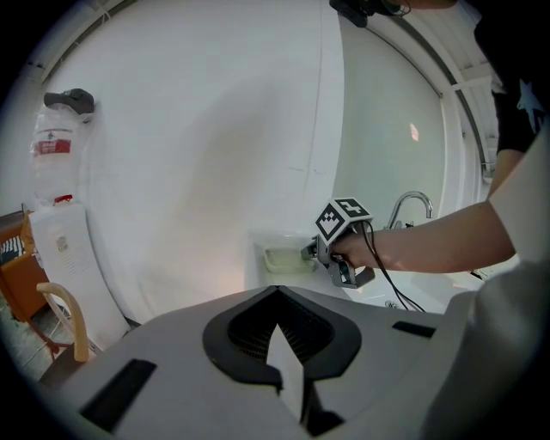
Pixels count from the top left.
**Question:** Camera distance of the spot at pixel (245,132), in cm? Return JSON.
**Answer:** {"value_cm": 32.5}

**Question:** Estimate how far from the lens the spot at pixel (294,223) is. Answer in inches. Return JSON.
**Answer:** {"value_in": 16.1}

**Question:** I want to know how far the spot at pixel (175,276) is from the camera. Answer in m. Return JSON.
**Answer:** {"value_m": 0.411}

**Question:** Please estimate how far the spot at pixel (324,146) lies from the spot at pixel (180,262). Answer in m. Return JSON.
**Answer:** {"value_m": 0.630}

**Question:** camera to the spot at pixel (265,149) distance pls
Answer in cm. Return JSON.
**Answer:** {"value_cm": 34.3}

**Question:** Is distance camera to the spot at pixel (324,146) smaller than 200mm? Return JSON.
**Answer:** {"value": false}

